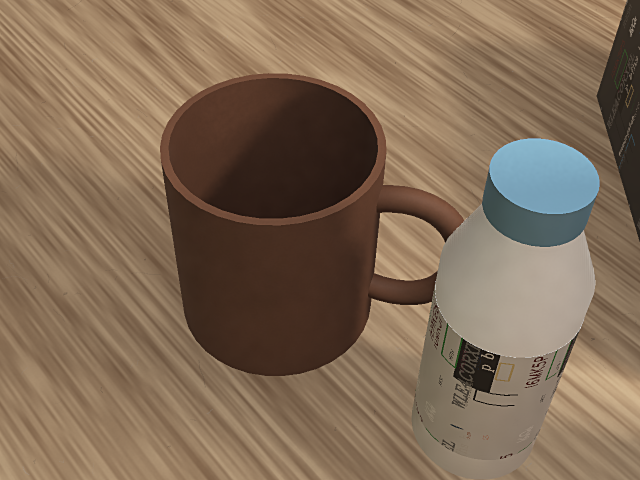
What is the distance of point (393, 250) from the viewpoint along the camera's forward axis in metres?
0.40

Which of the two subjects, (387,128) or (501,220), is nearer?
(501,220)

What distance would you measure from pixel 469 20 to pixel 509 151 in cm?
29.3

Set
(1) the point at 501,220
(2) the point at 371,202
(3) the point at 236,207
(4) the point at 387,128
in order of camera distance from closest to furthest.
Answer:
(1) the point at 501,220
(2) the point at 371,202
(3) the point at 236,207
(4) the point at 387,128

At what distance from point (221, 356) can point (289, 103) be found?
10.4 cm

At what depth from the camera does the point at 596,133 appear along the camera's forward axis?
0.46m

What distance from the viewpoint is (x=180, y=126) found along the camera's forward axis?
0.33 m

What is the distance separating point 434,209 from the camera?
315 millimetres

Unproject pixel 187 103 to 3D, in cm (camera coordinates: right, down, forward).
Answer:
(-4.9, -5.1, 33.0)

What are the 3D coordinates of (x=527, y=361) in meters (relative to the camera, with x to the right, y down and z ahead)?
(0.063, 0.037, 0.270)

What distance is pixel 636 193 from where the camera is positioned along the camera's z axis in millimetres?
413

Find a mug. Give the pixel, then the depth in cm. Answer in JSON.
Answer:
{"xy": [291, 265], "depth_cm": 30.6}

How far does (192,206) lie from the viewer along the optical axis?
297 millimetres

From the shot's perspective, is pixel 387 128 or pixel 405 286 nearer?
pixel 405 286

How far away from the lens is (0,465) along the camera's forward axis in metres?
0.33

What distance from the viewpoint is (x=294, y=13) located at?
20.64 inches

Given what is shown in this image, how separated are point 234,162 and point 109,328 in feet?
0.28

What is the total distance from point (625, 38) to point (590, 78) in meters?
0.06
